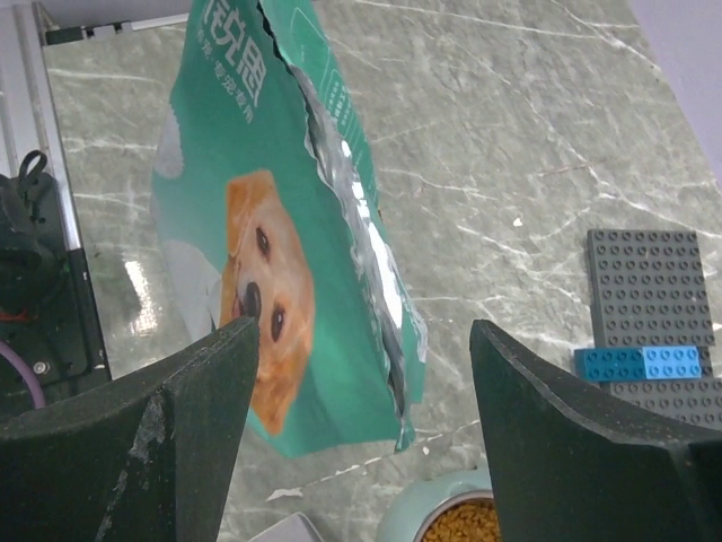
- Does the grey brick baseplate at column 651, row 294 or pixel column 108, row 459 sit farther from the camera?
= grey brick baseplate at column 651, row 294
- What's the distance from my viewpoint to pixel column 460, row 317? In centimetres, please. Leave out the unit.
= 49.8
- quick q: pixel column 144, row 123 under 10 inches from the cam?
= no
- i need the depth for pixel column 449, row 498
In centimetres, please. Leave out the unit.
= 40.6
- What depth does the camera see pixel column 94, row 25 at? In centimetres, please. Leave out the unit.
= 55.5
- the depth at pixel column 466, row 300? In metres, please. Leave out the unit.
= 0.503
